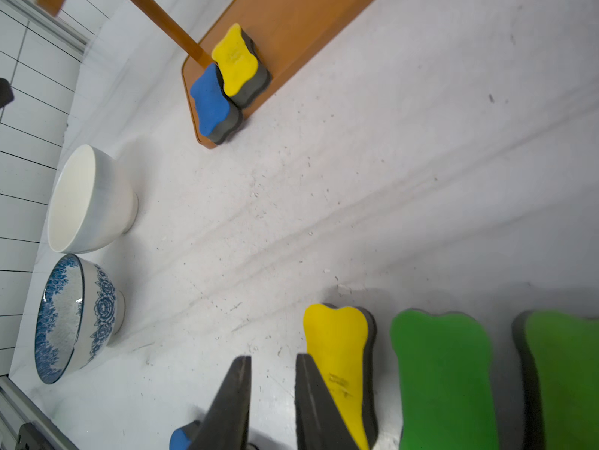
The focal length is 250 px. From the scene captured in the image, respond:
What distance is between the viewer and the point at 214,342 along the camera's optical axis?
203 mm

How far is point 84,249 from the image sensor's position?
0.833 ft

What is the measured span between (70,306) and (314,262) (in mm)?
317

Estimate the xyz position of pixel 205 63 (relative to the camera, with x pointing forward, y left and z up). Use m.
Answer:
(0.277, 0.108, 0.172)

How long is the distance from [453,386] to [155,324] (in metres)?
0.25

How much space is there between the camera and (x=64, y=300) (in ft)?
0.91

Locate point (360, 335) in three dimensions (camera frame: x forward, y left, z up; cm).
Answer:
(13.8, -3.1, -5.4)

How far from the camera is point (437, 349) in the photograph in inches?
4.71

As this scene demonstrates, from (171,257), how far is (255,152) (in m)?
0.13

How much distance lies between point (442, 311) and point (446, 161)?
78mm

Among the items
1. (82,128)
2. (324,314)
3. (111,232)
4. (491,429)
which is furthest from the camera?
(82,128)

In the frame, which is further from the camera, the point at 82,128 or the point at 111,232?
the point at 82,128

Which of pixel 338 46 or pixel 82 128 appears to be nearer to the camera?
pixel 338 46

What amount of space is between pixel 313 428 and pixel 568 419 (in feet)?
0.33

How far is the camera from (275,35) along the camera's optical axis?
23.0 cm

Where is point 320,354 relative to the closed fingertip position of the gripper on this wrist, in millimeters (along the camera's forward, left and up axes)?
(49, -21, -17)

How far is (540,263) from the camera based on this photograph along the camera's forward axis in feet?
0.42

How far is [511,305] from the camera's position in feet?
0.43

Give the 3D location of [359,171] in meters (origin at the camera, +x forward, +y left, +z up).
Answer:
(0.176, -0.040, 0.034)

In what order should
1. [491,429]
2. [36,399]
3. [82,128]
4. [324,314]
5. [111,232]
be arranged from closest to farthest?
[491,429], [324,314], [111,232], [36,399], [82,128]

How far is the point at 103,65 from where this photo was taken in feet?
1.57

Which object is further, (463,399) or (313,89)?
(313,89)

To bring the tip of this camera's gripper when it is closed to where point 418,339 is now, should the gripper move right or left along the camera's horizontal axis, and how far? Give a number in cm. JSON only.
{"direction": "right", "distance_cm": 6.4}

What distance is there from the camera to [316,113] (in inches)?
7.89

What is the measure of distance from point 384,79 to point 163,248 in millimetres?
251

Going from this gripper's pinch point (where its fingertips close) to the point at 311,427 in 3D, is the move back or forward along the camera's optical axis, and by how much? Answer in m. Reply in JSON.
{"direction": "back", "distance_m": 0.028}

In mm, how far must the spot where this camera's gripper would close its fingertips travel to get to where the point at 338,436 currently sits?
39
